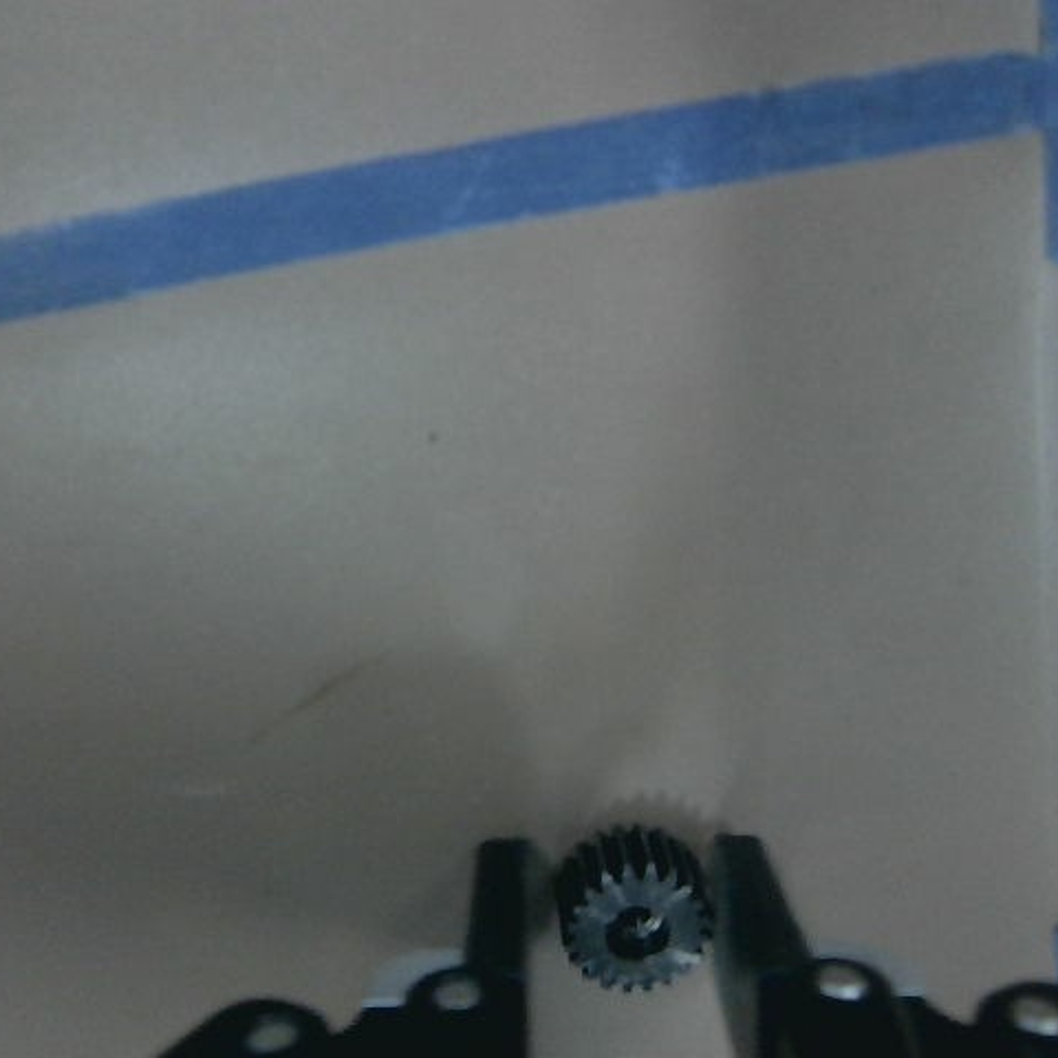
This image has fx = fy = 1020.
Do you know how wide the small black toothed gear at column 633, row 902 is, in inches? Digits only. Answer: 0.9
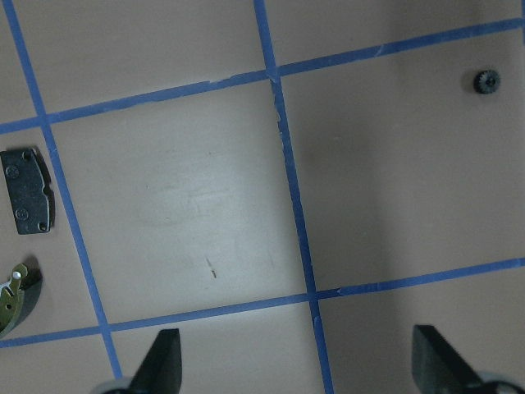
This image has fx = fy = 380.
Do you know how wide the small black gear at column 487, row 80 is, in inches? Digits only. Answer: 0.9
